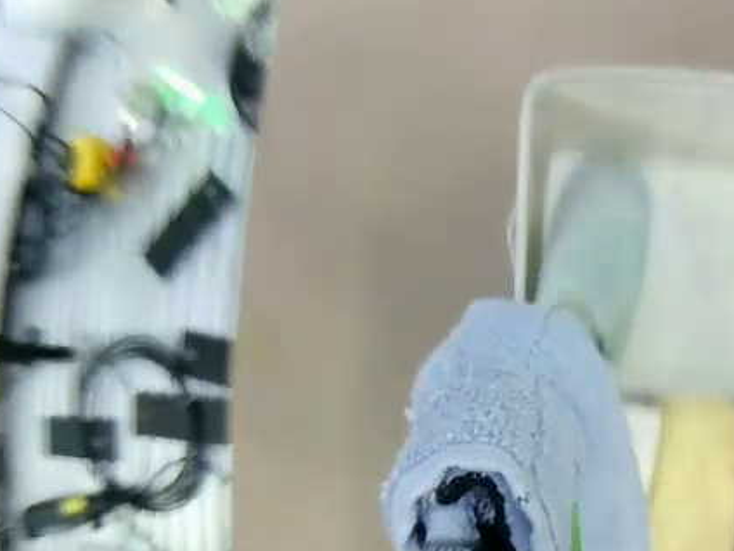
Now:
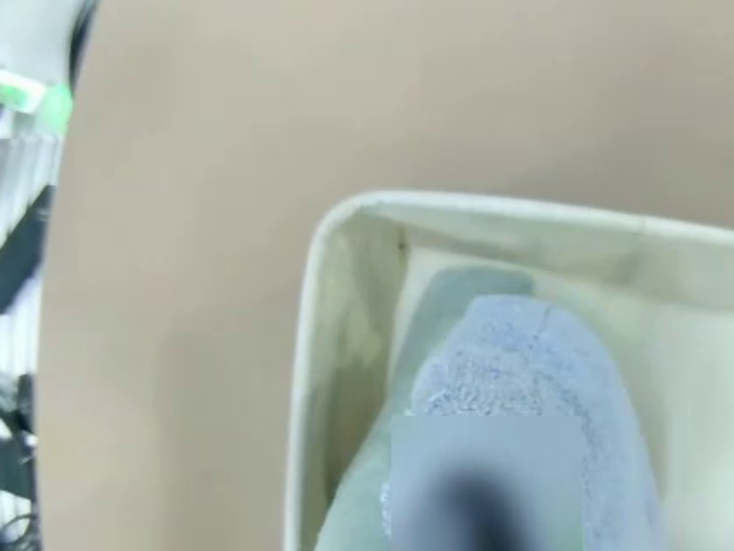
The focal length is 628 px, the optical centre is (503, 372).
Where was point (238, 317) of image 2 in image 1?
[426, 213]
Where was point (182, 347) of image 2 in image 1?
[381, 240]
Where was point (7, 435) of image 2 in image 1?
[164, 387]
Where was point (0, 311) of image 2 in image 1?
[163, 278]
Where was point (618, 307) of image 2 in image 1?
[695, 179]
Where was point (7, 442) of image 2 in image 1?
[161, 395]
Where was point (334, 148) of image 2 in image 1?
[489, 97]
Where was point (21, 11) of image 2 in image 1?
[194, 26]
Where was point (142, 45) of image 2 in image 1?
[326, 41]
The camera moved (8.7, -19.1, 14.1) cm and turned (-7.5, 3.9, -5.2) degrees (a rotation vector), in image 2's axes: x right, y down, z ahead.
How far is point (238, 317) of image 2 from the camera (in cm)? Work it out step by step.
Same point in image 1: (426, 213)
Lens distortion: too large to triangulate
Depth ≈ 39.8 cm
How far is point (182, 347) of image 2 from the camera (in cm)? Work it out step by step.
Same point in image 1: (381, 240)
Lens distortion: too large to triangulate
Depth ≈ 40.1 cm
